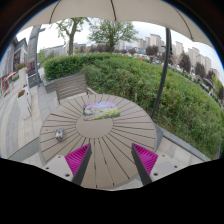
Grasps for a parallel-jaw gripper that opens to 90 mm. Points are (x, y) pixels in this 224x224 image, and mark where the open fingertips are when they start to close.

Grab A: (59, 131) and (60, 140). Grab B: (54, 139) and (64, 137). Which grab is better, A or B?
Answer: B

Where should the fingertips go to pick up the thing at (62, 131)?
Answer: [[54, 135], [64, 133]]

